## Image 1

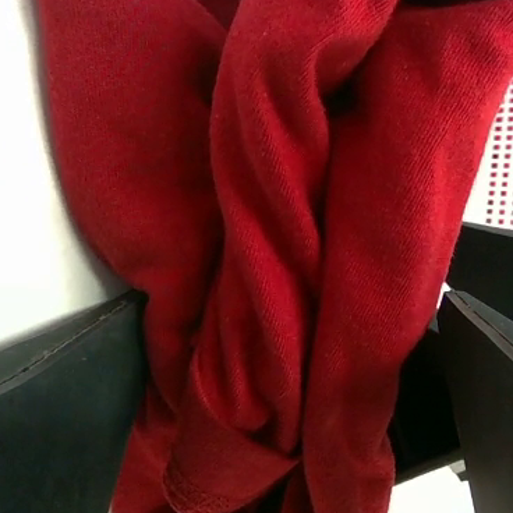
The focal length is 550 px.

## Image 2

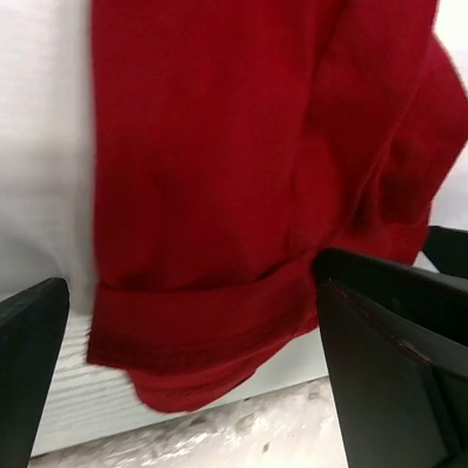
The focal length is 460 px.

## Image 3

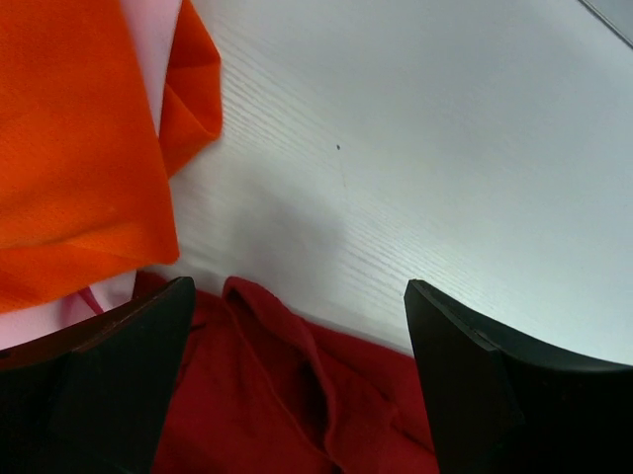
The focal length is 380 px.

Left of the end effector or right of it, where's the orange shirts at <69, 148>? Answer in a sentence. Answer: Pretty sure it's left.
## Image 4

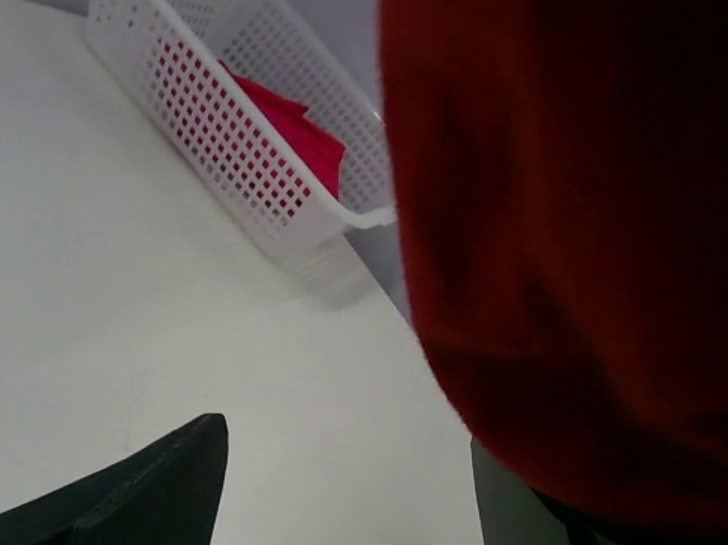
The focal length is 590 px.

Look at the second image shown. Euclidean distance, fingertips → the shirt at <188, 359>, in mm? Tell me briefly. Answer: approx 25mm
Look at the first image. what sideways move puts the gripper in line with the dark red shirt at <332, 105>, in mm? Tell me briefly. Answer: 10mm right, approximately.
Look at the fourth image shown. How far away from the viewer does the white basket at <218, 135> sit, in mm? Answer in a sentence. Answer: That's 498mm.
